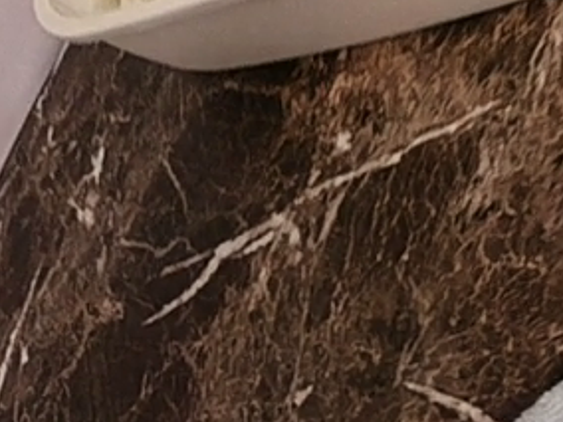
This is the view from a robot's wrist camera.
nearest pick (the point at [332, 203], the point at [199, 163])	The point at [332, 203].
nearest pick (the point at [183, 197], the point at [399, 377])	The point at [399, 377].
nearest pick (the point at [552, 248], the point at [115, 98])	The point at [552, 248].
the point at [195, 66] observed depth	12 inches.
